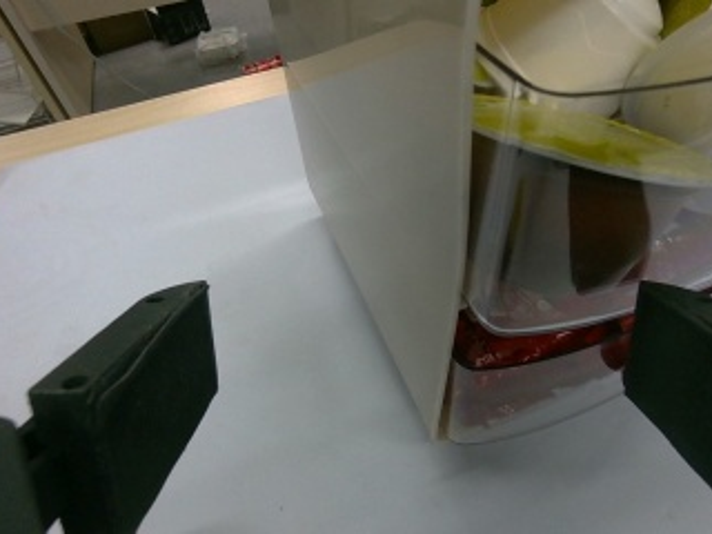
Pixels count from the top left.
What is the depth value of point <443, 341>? 0.123 metres.
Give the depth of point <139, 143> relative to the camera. 0.348 metres.
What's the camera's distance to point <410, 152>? 0.086 metres.
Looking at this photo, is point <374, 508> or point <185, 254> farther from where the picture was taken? Point <185, 254>.
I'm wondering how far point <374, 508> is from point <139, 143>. 0.293 metres.
